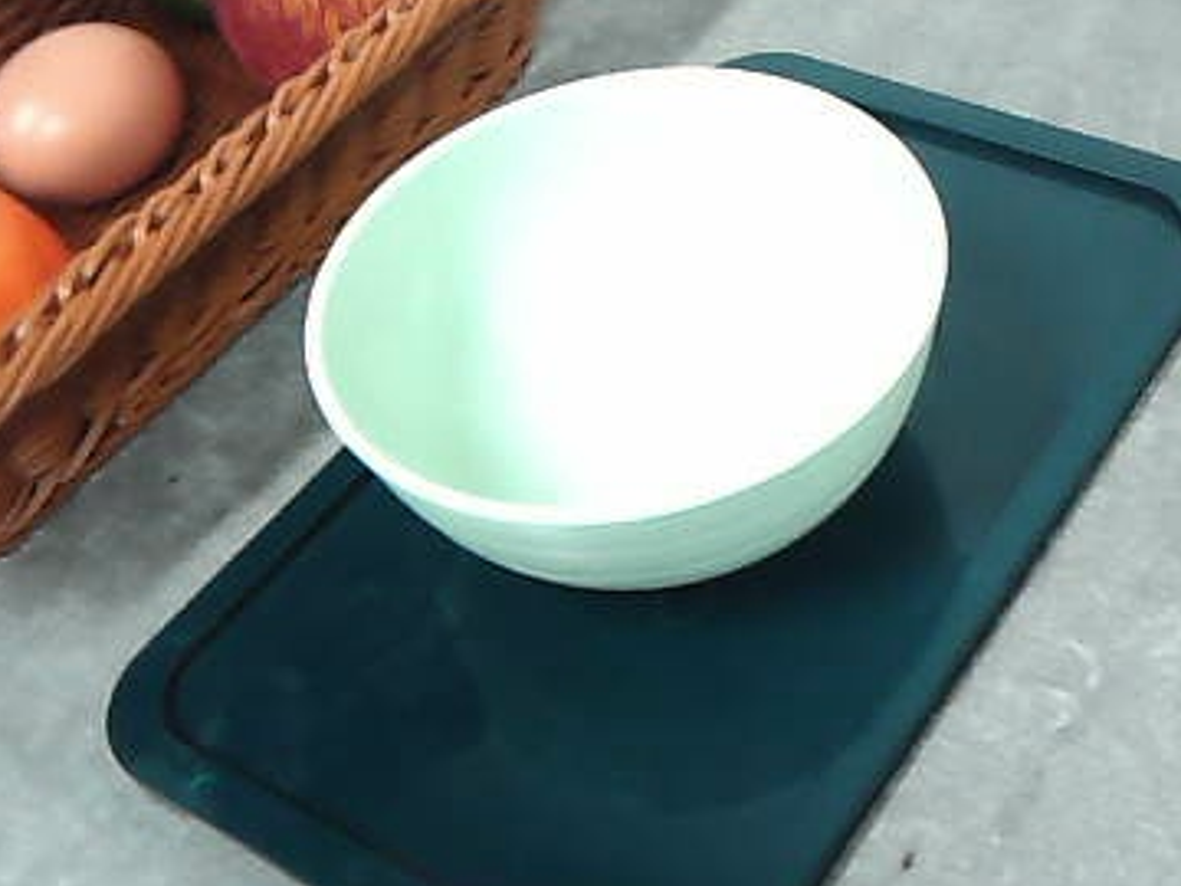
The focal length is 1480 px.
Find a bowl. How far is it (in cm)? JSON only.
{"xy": [618, 336], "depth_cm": 36.1}
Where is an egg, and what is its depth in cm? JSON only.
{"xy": [86, 106], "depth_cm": 39.4}
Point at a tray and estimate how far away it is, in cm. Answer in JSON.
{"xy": [516, 769], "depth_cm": 31.2}
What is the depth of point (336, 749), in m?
0.320
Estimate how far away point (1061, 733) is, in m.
0.306
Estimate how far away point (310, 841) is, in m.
0.304
